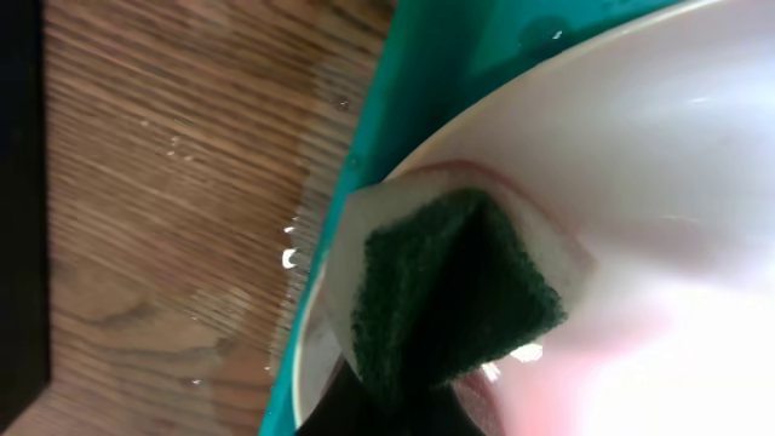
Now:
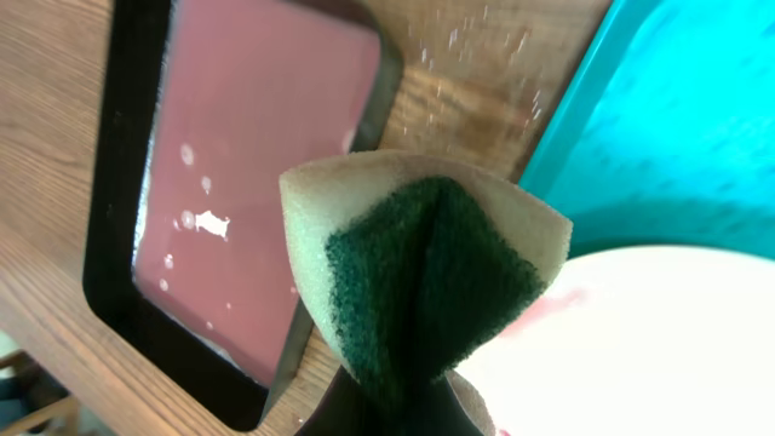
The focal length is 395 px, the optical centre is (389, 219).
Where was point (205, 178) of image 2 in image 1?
out of view
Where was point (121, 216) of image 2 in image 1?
out of view
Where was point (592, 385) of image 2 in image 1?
[578, 364]
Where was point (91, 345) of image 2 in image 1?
out of view
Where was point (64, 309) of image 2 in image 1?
out of view
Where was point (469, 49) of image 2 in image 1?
out of view
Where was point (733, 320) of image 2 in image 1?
out of view
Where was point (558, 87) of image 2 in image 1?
out of view
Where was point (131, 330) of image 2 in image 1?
out of view
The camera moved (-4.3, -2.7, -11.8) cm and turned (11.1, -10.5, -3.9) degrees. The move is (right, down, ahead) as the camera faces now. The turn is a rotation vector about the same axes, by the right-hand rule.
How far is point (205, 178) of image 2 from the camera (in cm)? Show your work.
Match in image 1: out of view, so can't triangulate
Depth ~ 28.1 cm
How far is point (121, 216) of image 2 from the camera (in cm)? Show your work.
Match in image 1: out of view, so can't triangulate
Depth ~ 30.2 cm
